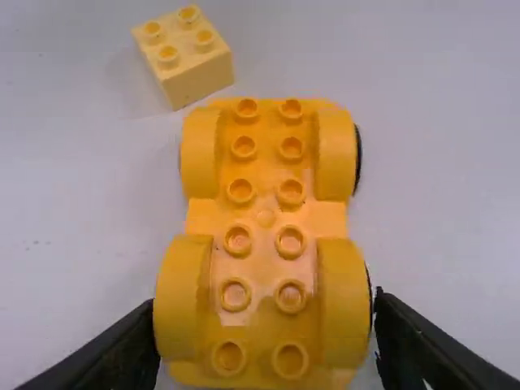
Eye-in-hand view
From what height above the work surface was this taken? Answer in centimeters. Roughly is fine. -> About 12 centimeters.
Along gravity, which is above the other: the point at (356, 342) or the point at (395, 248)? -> The point at (356, 342).
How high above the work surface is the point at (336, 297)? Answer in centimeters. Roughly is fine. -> About 3 centimeters.
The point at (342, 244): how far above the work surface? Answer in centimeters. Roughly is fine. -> About 3 centimeters.
